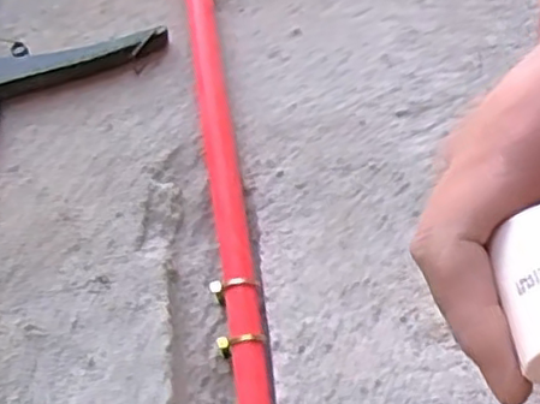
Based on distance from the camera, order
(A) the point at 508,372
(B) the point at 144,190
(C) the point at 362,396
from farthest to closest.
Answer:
(B) the point at 144,190 → (C) the point at 362,396 → (A) the point at 508,372

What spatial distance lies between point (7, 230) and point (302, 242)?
0.189 m

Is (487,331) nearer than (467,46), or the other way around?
(487,331)

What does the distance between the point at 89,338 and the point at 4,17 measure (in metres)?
0.261

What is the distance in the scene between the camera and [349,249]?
49.1cm

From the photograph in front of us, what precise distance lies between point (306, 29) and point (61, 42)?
0.180 metres

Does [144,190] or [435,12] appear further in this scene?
[435,12]

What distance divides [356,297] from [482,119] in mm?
269

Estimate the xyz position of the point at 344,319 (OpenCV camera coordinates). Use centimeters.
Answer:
(4.6, 7.3, 46.6)

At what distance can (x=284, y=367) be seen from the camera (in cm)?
45.1

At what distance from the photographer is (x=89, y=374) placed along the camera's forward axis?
1.460ft

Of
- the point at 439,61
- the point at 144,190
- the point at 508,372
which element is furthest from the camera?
the point at 439,61

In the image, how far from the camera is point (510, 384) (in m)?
0.206

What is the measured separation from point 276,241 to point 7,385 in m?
0.184

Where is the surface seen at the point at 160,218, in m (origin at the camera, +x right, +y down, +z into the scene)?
(-0.073, 0.011, 0.506)

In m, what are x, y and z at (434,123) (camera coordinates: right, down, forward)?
(0.118, -0.056, 0.545)

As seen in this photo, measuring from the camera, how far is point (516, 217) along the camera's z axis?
0.686ft

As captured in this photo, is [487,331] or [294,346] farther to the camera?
[294,346]

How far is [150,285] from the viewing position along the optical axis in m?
0.474

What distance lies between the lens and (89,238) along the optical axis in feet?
1.598

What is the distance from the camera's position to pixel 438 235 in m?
0.210

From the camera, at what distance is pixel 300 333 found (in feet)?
1.511

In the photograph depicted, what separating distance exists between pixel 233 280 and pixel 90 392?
108 mm
